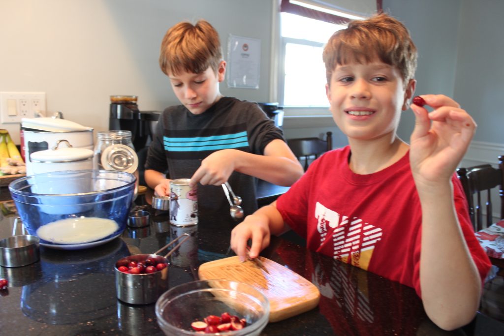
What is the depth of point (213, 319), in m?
0.53
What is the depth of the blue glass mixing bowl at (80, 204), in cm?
84.2
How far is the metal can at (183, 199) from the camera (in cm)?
97.8
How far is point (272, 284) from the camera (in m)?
0.67
